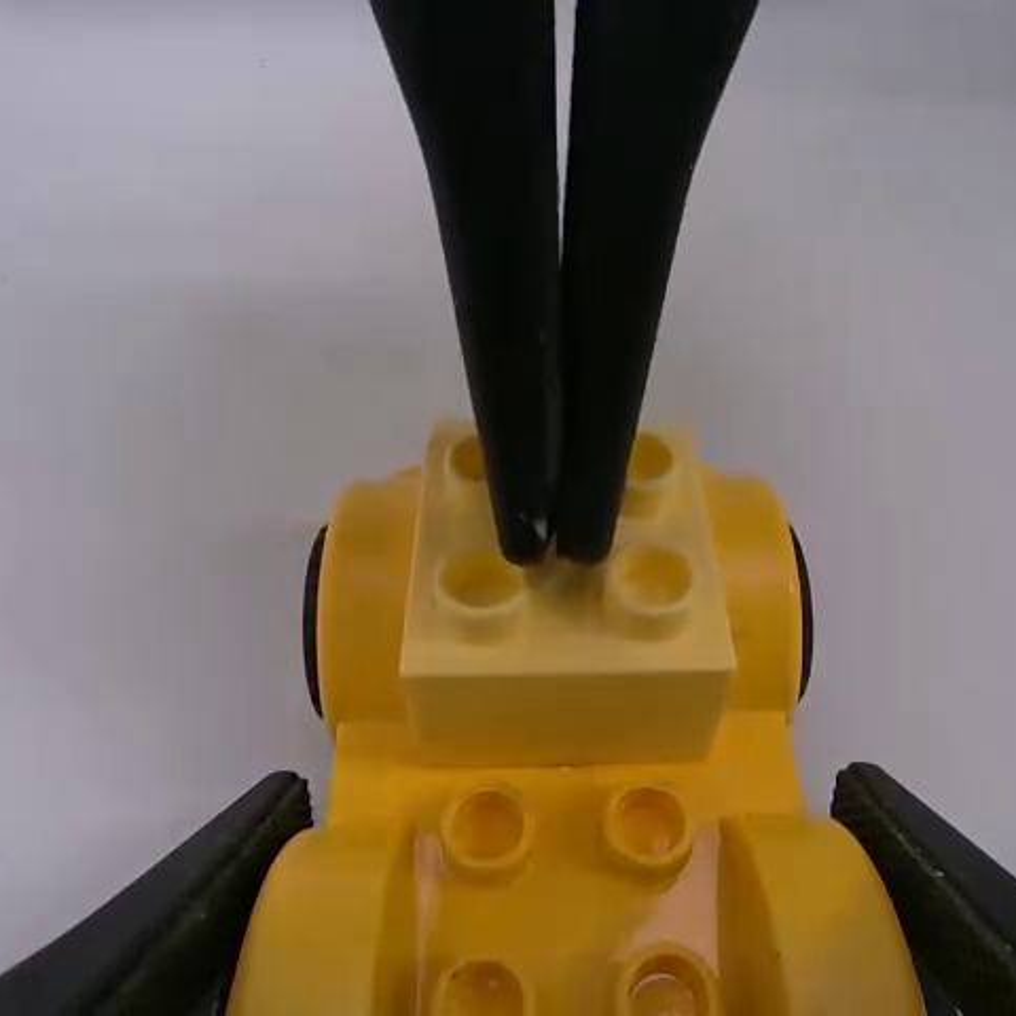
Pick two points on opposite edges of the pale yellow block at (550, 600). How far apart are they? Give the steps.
Real size ~ 3.1 cm
Edge pixels: (409, 600), (724, 600)
Size in pixels = 724 - 409 = 315 px
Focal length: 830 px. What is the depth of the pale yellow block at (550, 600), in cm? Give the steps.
Distance = focal length * real size / size in pixels = 830 * 3.1 / 315 = 8.2 cm
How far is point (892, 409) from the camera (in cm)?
16.6
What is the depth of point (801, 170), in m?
0.233
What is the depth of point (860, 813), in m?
0.084
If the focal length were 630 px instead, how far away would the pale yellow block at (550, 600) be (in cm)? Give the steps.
Distance = focal length * real size / size in pixels = 630 * 3.1 / 315 = 6.2 cm
